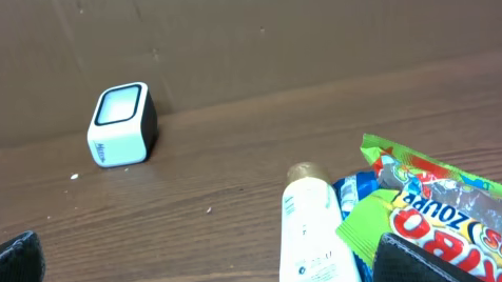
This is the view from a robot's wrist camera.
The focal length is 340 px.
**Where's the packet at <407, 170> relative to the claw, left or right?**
Right, as far as I can tell.

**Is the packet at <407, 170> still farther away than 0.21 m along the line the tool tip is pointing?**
No.

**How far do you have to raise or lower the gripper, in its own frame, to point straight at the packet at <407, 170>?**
It's 0.074 m down.

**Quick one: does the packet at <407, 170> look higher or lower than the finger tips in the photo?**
In the photo, the packet at <407, 170> appears higher than the finger tips.

